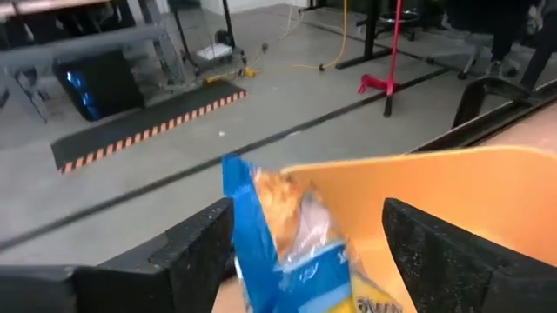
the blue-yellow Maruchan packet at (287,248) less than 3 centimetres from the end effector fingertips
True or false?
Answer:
true
